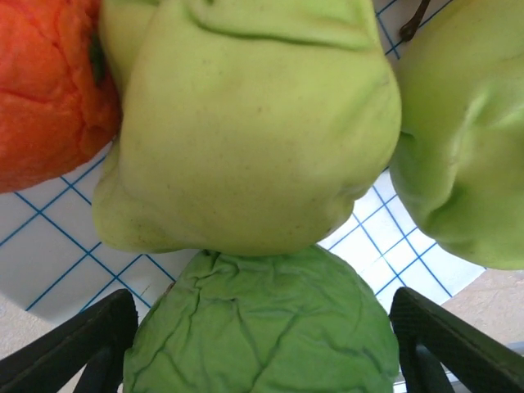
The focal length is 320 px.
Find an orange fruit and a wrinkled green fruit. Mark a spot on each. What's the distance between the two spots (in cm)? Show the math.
Orange fruit: at (60, 115), depth ≈ 5.3 cm
Wrinkled green fruit: at (260, 126), depth ≈ 4.5 cm
Gap across the image ≈ 3.4 cm
Depth gap = 5.3 - 4.5 = 0.8 cm
Straight-line distance = sqrt(gap across the image^2 + depth gap^2) = sqrt(3.4^2 + 0.8^2) = 3.5 cm
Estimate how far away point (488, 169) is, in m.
0.069
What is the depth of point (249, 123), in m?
0.044
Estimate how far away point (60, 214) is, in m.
0.098
